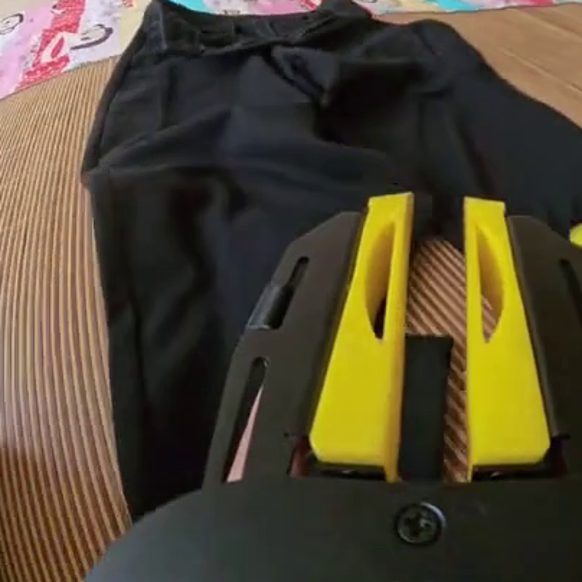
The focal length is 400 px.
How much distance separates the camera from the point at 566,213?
341 millimetres

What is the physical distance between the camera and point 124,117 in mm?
532

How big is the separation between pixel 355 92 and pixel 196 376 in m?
0.394

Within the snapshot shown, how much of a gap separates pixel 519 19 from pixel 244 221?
1.002m

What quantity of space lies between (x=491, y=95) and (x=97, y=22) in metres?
1.074

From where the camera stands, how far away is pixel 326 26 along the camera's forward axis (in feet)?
2.138

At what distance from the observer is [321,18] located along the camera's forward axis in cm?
67.4

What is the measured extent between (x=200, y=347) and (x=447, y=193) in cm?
28.0

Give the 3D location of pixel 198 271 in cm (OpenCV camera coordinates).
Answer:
(-8.0, -1.5, 35.7)

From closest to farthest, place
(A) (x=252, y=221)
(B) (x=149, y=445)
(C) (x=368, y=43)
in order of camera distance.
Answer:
(B) (x=149, y=445), (A) (x=252, y=221), (C) (x=368, y=43)

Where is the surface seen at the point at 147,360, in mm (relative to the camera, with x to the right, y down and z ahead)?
(-111, 55, 314)

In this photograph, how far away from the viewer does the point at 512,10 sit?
85.0 centimetres

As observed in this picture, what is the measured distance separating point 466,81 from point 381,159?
0.283m

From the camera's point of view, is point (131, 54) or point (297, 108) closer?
point (297, 108)

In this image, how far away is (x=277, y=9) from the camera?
2.959 ft

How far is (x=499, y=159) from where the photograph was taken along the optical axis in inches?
16.30

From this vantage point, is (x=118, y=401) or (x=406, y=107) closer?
(x=118, y=401)

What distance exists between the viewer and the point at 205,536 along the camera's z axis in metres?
0.058

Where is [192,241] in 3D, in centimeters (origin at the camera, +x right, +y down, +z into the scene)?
(-9.1, -4.2, 37.7)

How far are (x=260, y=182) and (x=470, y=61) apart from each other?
0.422m

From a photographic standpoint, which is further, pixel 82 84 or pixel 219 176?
pixel 82 84

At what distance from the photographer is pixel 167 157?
45.9cm

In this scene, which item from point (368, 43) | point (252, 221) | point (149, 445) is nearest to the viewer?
point (149, 445)
